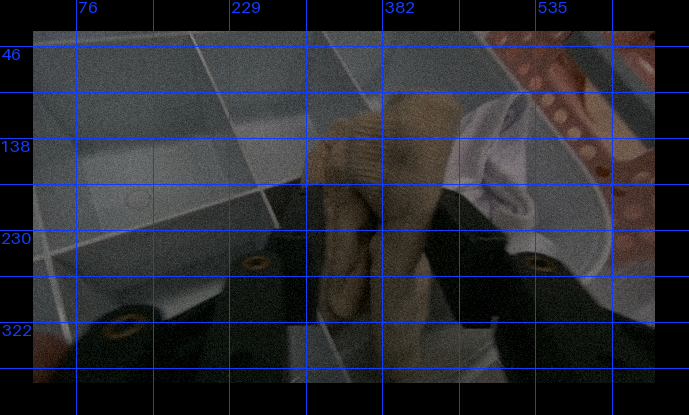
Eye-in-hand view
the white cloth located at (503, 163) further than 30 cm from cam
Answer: No.
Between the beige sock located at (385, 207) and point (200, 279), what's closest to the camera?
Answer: The beige sock located at (385, 207).
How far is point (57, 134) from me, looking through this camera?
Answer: 13.1 cm.
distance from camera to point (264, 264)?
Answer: 6.3 cm.
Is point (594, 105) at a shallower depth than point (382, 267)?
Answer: No.
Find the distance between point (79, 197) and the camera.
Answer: 12.7 cm.
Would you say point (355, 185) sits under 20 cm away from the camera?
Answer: Yes.
